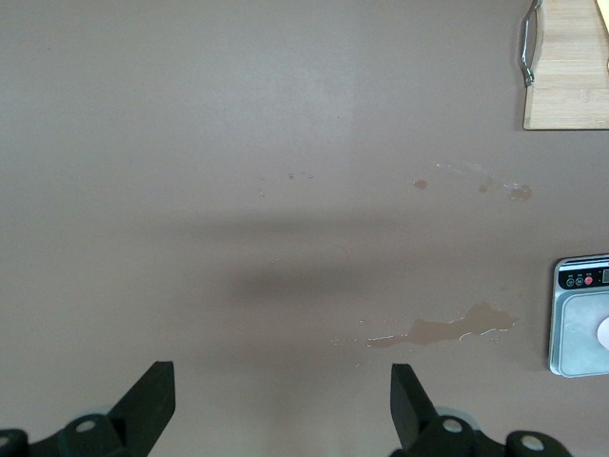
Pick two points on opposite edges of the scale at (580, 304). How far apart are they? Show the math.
Actual size ≈ 19.7 cm
Edges: (579, 257), (579, 376)
Size in pixels = 376 − 257 = 119 px
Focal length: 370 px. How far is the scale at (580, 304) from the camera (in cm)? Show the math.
Depth = focal length × actual size / size in pixels = 370 × 19.7 / 119 = 61.3 cm
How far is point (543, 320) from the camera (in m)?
0.608
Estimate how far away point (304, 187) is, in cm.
54.1
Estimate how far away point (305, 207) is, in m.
0.548
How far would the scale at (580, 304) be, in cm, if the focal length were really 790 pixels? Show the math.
Depth = focal length × actual size / size in pixels = 790 × 19.7 / 119 = 130.8 cm
